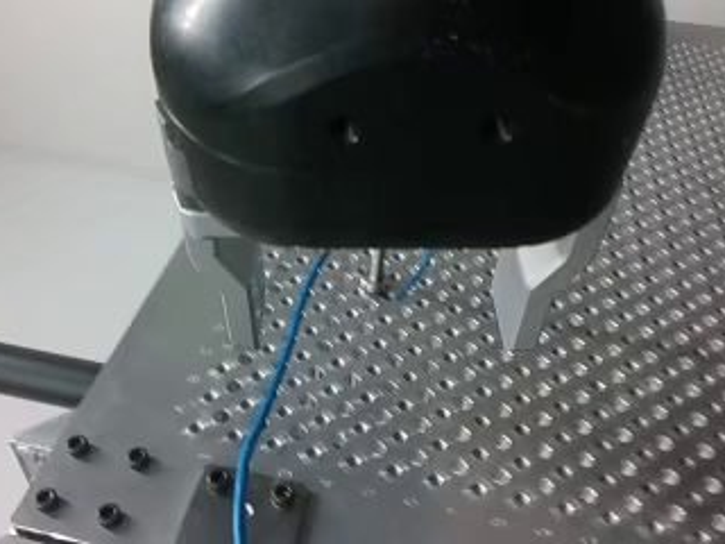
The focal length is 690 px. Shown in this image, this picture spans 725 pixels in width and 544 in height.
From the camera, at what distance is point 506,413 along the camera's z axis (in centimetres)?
36.8

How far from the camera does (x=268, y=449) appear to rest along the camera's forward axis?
33.6 centimetres

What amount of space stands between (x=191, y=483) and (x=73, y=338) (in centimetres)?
109.8

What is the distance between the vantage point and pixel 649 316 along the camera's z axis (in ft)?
1.411

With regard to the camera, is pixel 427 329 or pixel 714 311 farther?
pixel 714 311

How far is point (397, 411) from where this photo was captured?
35.9 centimetres

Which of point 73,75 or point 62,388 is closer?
point 62,388

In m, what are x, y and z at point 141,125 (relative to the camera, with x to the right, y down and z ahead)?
(-0.520, -0.344, 1.608)

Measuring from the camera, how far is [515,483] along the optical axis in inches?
13.07

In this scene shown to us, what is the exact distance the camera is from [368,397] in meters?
0.367

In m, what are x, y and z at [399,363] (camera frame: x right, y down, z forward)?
(0.021, 0.051, 0.385)

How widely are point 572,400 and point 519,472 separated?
0.060 meters

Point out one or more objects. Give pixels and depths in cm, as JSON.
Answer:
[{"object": "thin post", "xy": [379, 273], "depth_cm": 42.4}]

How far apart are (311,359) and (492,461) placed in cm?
11.0

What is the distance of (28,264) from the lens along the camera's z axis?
143.8 centimetres

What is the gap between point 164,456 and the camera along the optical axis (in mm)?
327

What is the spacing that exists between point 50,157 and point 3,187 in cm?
15.2

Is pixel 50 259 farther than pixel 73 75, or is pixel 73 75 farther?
pixel 73 75
